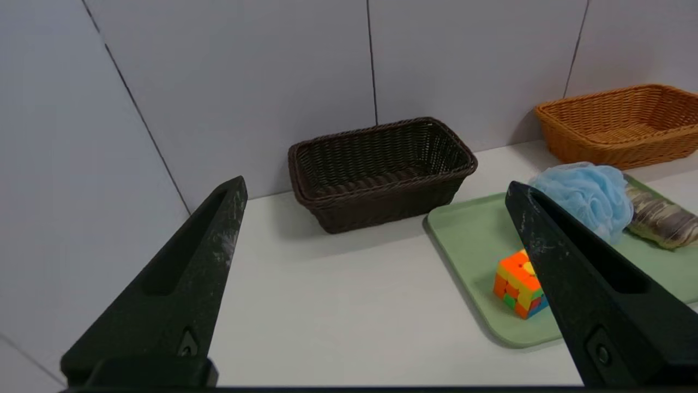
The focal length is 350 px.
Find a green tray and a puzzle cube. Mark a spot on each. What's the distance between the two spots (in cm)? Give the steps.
Green tray: at (471, 227), depth ≈ 57.6 cm
Puzzle cube: at (517, 285), depth ≈ 42.4 cm
Gap across the image ≈ 5.9 cm
Depth gap = 57.6 - 42.4 = 15.2 cm
Total distance = √(gap across the image² + depth gap²) = √(5.9² + 15.2²) = 16.3 cm
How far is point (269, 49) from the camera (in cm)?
56.9
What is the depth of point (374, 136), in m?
0.68
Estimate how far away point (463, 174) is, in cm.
54.0
